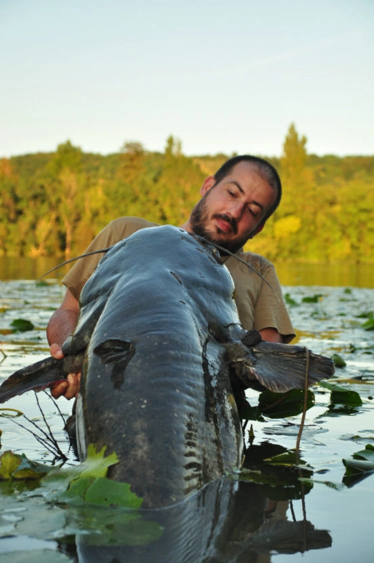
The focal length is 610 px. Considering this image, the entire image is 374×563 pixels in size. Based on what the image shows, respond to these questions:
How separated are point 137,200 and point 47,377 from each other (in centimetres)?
5491

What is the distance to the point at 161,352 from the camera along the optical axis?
173 cm

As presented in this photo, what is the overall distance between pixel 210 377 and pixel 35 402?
6.11 ft

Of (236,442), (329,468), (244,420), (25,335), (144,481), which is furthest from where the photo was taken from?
(25,335)

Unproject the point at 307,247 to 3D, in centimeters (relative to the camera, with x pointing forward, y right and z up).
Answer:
(5089, 1004, 286)

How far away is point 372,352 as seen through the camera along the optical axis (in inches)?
233

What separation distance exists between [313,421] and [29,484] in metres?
1.73

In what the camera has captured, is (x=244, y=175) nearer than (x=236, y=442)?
No

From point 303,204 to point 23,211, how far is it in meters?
24.2

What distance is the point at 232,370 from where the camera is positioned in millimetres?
2005

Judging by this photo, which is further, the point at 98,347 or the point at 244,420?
the point at 244,420

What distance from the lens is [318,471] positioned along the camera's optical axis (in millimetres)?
2215

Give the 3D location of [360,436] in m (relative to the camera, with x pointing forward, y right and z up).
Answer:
(2.78, 0.79, -0.70)

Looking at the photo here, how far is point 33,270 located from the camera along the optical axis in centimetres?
2278

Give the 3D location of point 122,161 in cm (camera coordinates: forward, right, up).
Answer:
(7253, -763, 1424)

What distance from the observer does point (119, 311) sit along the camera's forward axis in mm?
1869

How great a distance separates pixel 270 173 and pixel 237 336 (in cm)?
191

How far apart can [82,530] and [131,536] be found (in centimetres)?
12

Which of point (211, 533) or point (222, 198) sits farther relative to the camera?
point (222, 198)

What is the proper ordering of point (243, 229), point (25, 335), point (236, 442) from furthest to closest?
point (25, 335), point (243, 229), point (236, 442)

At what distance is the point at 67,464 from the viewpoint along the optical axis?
222cm

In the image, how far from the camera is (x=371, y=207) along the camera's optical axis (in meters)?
50.1

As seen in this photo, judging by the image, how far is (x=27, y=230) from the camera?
5012 centimetres
